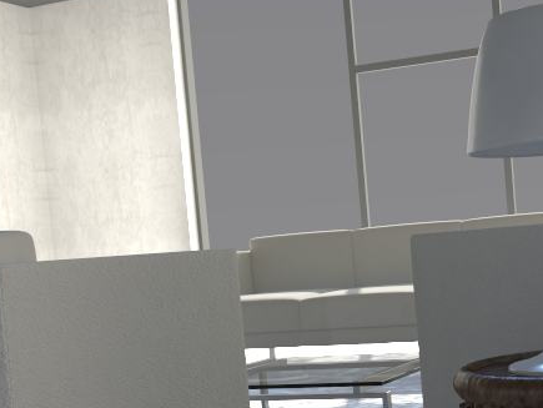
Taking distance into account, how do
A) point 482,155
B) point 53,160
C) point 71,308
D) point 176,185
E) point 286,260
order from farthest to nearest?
point 53,160
point 176,185
point 286,260
point 71,308
point 482,155

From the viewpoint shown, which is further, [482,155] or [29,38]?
[29,38]

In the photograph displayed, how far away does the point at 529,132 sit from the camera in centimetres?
168

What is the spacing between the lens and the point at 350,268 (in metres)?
5.38

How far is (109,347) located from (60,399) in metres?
0.17

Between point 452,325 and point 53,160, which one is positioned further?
point 53,160

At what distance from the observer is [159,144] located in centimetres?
804

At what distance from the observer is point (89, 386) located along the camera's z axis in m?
2.14

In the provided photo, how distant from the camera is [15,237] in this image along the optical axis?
84.3 inches

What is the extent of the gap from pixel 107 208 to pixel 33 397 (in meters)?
6.31

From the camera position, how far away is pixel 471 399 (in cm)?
173

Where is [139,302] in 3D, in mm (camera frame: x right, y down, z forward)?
(-268, 203, 2304)

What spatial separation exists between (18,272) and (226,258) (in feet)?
2.30

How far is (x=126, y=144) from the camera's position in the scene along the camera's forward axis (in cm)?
818

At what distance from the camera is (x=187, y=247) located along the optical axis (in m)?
7.93

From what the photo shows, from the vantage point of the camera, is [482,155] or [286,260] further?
[286,260]

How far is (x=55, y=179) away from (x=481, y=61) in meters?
6.95

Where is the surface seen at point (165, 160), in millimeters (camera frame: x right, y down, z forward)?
(-736, -299, 8016)

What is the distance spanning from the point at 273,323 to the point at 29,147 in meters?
4.04

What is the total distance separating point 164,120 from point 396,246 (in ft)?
10.4

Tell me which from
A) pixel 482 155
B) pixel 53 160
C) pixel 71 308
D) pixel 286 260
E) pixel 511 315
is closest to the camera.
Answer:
pixel 482 155

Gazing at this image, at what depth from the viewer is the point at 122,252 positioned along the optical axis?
8196 millimetres

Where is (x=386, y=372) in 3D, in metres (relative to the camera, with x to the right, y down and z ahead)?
(0.34, 0.50, 3.26)
